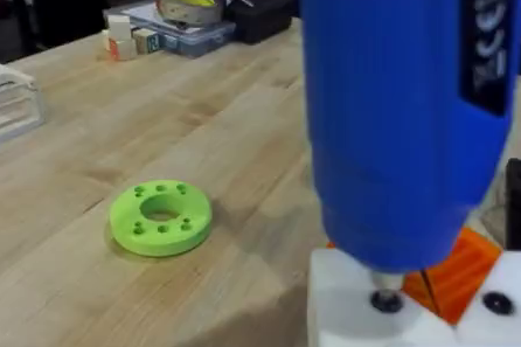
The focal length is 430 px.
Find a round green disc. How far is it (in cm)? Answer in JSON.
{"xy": [161, 212], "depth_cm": 39.9}
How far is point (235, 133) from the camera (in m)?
0.538
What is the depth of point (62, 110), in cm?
52.7
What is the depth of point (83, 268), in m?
0.342
